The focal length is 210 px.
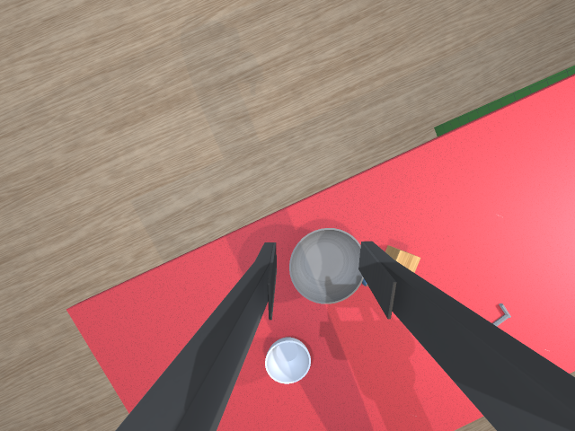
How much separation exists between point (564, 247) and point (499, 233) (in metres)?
0.15

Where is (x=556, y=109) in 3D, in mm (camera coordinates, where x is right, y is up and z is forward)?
(511, 200, 405)

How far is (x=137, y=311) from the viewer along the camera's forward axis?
15.26 inches

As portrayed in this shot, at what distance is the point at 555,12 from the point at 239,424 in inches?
94.81

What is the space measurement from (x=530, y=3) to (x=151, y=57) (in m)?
2.13

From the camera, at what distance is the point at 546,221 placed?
1.387ft

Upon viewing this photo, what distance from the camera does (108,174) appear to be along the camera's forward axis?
1.15 m

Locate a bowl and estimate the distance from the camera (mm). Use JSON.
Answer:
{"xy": [326, 266], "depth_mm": 398}

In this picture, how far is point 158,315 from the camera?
39.1 centimetres

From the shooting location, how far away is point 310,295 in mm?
378

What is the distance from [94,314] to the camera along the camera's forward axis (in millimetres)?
384

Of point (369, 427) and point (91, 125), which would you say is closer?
point (369, 427)

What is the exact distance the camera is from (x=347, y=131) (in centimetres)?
120.7

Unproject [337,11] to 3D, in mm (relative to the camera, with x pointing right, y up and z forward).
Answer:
(269, 1103, 1151)

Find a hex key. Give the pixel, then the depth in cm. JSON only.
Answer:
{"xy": [503, 317], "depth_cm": 42.9}

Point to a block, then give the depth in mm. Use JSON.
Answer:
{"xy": [403, 258], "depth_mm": 368}

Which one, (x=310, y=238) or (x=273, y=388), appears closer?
(x=310, y=238)

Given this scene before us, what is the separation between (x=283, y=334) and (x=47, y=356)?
166.9 cm

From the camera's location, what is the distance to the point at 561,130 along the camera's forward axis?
40.9 cm

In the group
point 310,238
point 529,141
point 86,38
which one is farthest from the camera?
point 86,38
